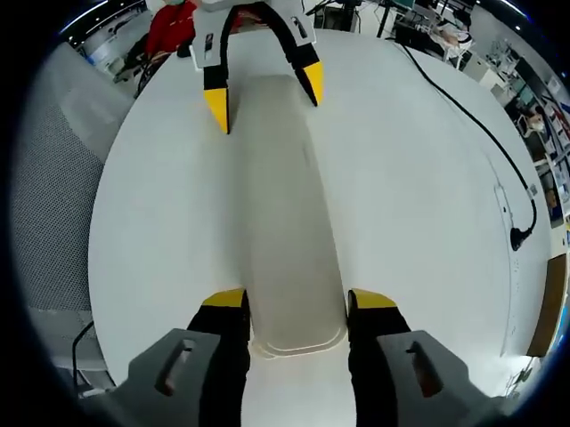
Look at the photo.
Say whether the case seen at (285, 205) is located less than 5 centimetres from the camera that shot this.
No
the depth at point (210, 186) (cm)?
Approximately 14.9 centimetres
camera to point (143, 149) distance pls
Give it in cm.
Approximately 16.7 centimetres
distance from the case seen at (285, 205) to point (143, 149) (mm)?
Approximately 199 millimetres
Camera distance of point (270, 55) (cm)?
Approximately 23.2 centimetres
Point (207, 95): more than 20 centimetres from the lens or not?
No
